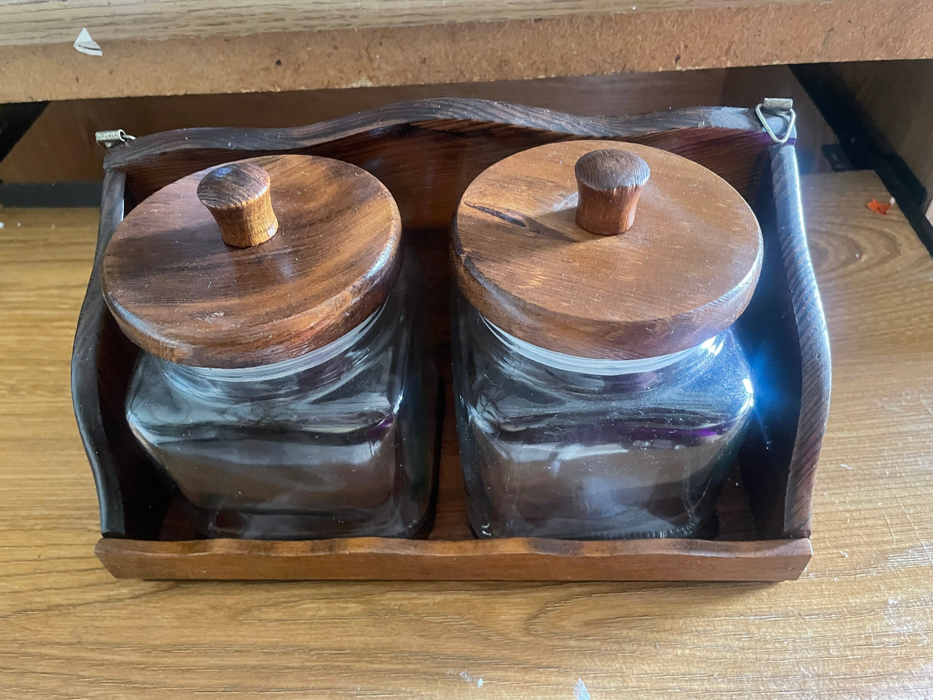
The direct distance between the square glass jar @ (302, 431) and the round wooden lid @ (594, 266) works out to 13 cm.
The additional distance from the camera to pixel (618, 30), beyond the round wooden lid @ (594, 266), is 9 cm.
The depth of the square glass jar @ (302, 431) is 37 cm.
Judging by eye, pixel (783, 149) is 39 cm from the camera.
The depth of pixel (620, 208) is 32 cm.
